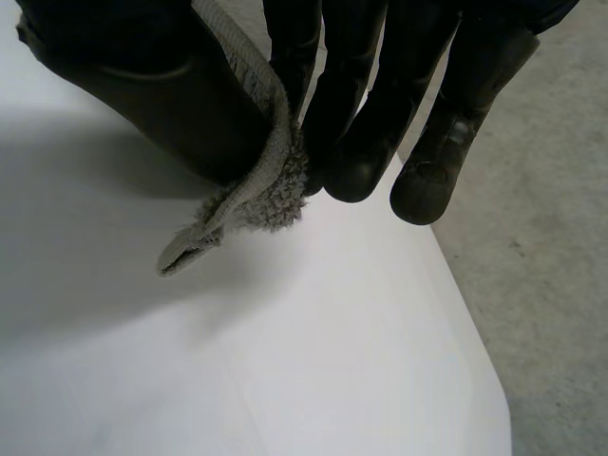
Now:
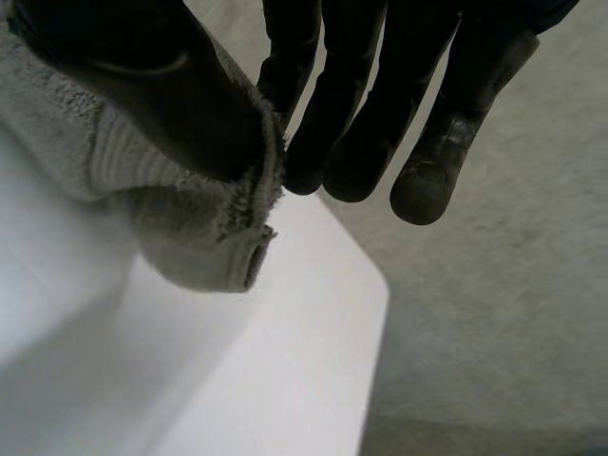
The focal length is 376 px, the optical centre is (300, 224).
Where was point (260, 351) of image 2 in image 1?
out of view
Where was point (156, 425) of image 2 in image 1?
out of view
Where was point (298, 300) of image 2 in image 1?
[448, 404]
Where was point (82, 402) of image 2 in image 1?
out of view
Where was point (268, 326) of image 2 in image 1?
[428, 440]
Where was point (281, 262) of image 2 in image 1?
[432, 342]
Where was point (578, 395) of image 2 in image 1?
out of view
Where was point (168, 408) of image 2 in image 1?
out of view
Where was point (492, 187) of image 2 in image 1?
out of view
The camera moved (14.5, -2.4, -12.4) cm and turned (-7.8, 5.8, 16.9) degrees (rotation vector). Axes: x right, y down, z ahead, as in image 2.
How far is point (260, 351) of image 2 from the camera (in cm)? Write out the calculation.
Same point in image 1: out of view, so can't triangulate
Depth by eye ~ 40.8 cm
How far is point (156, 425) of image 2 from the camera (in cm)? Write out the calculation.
Same point in image 1: out of view, so can't triangulate
Depth by eye ~ 29.4 cm
